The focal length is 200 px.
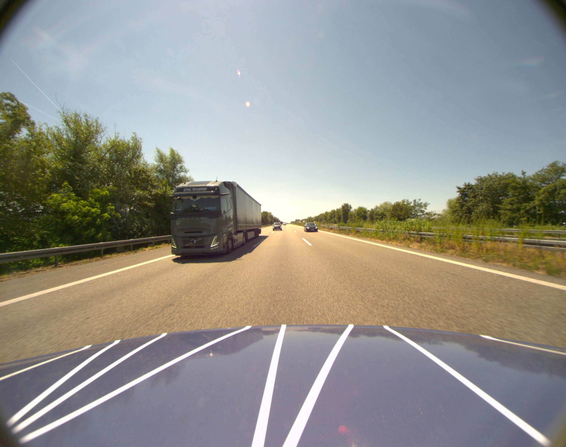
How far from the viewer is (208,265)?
8224 mm

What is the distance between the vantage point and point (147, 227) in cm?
1697

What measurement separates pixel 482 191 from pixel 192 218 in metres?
39.6

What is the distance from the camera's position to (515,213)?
2609cm

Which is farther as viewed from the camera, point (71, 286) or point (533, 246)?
point (533, 246)

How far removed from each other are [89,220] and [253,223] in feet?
35.6

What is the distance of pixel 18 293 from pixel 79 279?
1.38 meters

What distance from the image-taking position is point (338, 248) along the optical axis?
11.8m

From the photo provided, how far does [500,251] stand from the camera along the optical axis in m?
7.37

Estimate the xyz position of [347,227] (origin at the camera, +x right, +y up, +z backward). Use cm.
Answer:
(816, -29, -2554)

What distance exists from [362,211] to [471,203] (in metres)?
47.7

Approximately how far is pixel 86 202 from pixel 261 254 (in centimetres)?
1151

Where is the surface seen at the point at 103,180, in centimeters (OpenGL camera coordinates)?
(-1334, 335, -1466)

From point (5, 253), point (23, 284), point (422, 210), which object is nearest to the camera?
point (23, 284)

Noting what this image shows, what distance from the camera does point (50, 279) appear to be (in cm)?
672

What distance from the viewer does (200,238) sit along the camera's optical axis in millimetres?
8985

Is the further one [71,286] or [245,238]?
[245,238]

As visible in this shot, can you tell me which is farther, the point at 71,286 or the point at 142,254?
the point at 142,254

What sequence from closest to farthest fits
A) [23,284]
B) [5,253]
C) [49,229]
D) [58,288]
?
[58,288]
[23,284]
[5,253]
[49,229]

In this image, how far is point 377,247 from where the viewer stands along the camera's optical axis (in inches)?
467

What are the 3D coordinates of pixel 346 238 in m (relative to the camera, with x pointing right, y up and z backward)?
(5.59, -1.17, -17.81)

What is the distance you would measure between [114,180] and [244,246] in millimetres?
11515

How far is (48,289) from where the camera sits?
5.61 meters
